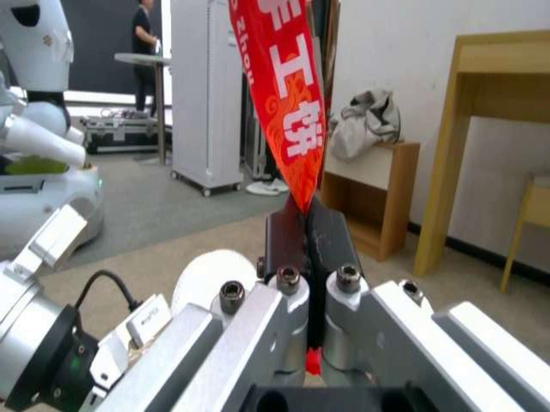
**Question:** point 462,65 further from lens than point 194,184
**Answer:** Nope

**Question:** For this image, determine the depth of point 132,252. A rough figure will do.
**Answer:** 125 cm

**Question:** Point 135,115 vs point 511,69: is the first one nearer the camera?
**Answer:** Nope

**Question:** Please estimate how far point 194,184 lies from point 511,68. A rough figure will do.
**Answer:** 197 cm

**Question:** Point 511,68: less than 200 cm from camera?
**Answer:** Yep

**Question:** If I'm looking through this camera, how far away is point 514,139? A rough figure will do.
**Answer:** 139 cm

